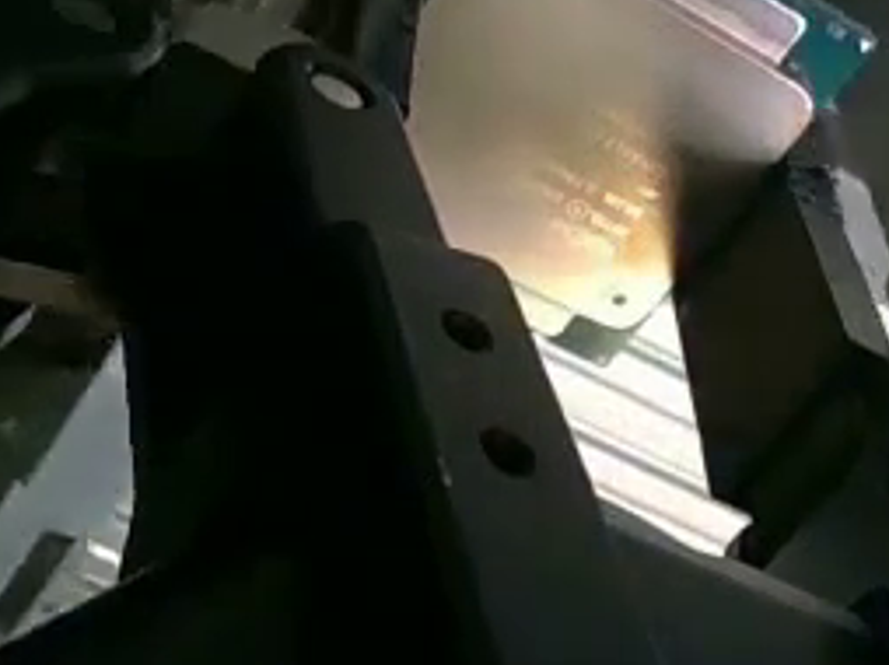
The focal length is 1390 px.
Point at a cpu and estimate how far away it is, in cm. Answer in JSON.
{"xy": [607, 131], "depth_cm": 14.5}
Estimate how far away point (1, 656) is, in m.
0.065
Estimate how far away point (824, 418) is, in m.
0.123
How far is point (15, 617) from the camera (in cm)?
28.4
